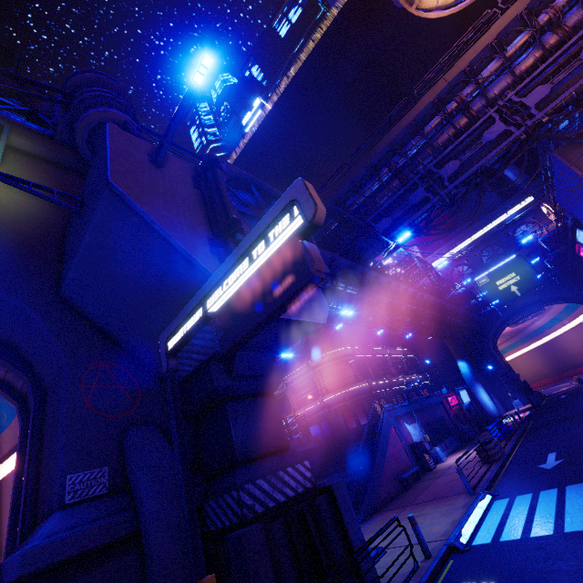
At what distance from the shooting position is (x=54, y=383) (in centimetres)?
934

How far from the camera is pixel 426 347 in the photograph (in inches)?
1934

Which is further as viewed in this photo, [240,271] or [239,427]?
[239,427]

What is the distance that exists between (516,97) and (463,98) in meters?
2.60

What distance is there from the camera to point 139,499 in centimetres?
716

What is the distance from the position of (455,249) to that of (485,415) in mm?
26714

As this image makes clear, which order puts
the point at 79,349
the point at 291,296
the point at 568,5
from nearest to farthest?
the point at 291,296, the point at 79,349, the point at 568,5

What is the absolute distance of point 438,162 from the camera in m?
19.0

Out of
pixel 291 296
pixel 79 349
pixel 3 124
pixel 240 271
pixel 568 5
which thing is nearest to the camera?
pixel 291 296

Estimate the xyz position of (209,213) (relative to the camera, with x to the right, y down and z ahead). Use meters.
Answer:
(-2.45, -2.32, 8.68)

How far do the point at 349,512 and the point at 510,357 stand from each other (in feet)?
268

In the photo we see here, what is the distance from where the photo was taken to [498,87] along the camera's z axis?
16859 millimetres

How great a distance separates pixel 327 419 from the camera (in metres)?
33.8

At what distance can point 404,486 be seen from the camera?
18641 mm

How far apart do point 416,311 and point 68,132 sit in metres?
26.1

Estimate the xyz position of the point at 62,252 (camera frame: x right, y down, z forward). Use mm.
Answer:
(-8271, -1398, 10523)

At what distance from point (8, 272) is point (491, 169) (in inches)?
2971

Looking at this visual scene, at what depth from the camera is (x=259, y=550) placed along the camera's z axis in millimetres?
6477

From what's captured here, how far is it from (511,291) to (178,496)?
166 feet

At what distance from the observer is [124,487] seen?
7918 millimetres

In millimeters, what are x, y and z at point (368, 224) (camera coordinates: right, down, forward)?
(5723, -4978, 21672)

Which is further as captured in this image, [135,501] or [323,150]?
[323,150]

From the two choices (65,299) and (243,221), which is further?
(65,299)
